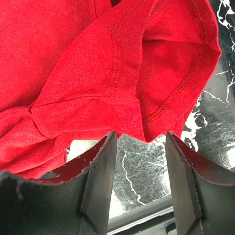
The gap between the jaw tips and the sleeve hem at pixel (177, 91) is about 9 cm.
